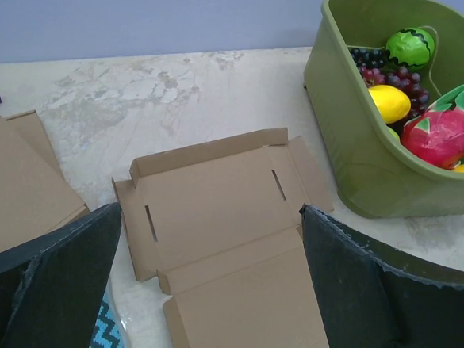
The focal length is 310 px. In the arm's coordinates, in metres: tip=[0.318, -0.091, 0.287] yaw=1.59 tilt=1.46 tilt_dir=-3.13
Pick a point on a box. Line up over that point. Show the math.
Box: at (212, 217)
Spot straight below the gripper: (189, 312)
Error right in the picture: about 0.024 m
Error up in the picture: about 0.125 m
Picture right, in the arm's axes = (cos(yaw), sin(yaw)) = (cos(1.59), sin(1.59)) = (-0.019, 1.000)
Picture up, in the arm's axes = (-sin(yaw), cos(yaw)) = (-1.000, -0.019)
Move = error right * picture right + error up * picture up = 0.024 * (-0.019, 1.000) + 0.125 * (-1.000, -0.019) = (-0.125, 0.022) m
Target = tip + move = (0.318, -0.091) + (-0.125, 0.022) = (0.193, -0.069) m
Length of the move = sqrt((-0.125)^2 + 0.022^2) = 0.127 m
Already lined up (within 0.02 m)? 0.127 >= 0.02, so no
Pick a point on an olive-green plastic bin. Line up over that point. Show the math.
Olive-green plastic bin: at (383, 181)
Spot straight below the gripper: (189, 312)
Error right in the picture: about 0.233 m
Error up in the picture: about 0.140 m
Picture right, in the arm's axes = (cos(yaw), sin(yaw)) = (cos(1.59), sin(1.59)) = (-0.019, 1.000)
Picture up, in the arm's axes = (-sin(yaw), cos(yaw)) = (-1.000, -0.019)
Move = error right * picture right + error up * picture up = 0.233 * (-0.019, 1.000) + 0.140 * (-1.000, -0.019) = (-0.144, 0.230) m
Target = tip + move = (0.318, -0.091) + (-0.144, 0.230) = (0.174, 0.139) m
Length of the move = sqrt((-0.144)^2 + 0.230^2) = 0.271 m
Already lined up (within 0.02 m)? 0.271 >= 0.02, so no
